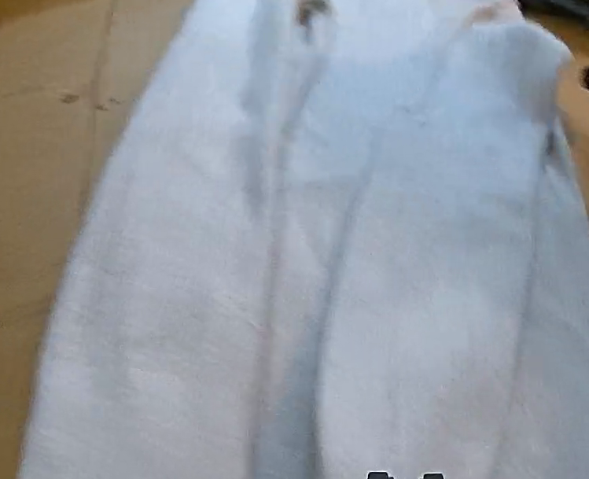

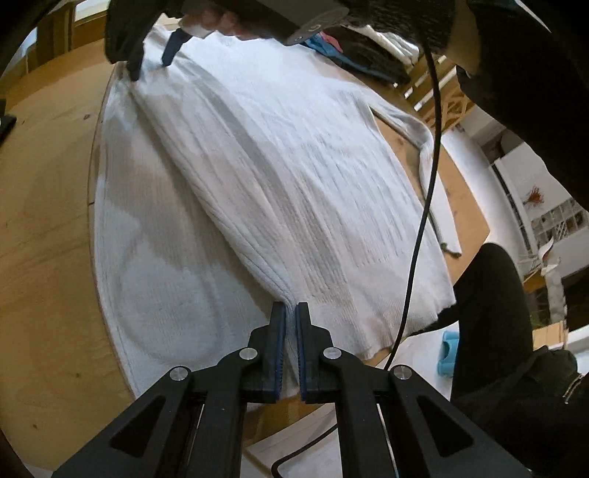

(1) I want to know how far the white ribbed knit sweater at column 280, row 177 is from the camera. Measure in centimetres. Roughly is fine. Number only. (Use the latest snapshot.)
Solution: 15
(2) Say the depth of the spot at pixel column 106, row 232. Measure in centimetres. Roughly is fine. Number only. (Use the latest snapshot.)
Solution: 10
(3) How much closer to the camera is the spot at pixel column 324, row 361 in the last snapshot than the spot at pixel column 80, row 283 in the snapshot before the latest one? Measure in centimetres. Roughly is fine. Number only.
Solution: 8
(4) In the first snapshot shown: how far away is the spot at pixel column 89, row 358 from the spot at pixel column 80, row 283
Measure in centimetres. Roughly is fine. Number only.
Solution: 3
